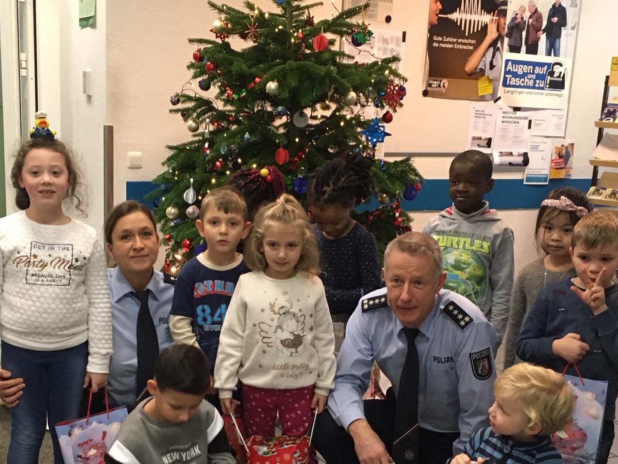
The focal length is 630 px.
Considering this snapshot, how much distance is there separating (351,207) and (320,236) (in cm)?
18

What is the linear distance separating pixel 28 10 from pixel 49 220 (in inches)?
115

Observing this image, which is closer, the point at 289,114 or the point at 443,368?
the point at 443,368

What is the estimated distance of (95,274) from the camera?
2.06 metres

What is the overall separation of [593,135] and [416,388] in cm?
444

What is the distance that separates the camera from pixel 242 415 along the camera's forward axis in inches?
84.9

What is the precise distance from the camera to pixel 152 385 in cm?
175

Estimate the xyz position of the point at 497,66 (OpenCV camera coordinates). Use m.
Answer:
(1.50, -1.32, 5.06)

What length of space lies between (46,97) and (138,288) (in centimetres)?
282

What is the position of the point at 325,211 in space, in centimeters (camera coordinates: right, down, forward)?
(7, -8, 251)

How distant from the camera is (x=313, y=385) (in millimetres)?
2131

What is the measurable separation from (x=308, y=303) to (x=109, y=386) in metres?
0.76

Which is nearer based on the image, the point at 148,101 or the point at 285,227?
the point at 285,227

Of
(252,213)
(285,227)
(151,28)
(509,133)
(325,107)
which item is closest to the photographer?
(285,227)

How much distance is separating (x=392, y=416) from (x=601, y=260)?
2.95 feet

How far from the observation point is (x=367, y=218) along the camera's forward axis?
312cm

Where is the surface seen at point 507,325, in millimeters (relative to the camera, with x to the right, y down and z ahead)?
(898, 422, 2880)

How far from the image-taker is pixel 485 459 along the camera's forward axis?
1.78m

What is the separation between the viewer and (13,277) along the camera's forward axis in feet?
6.42

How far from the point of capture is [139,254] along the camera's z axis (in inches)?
83.2

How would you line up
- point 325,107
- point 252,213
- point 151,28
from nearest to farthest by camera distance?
point 252,213 < point 325,107 < point 151,28

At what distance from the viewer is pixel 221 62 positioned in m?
2.79

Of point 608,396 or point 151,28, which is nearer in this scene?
point 608,396
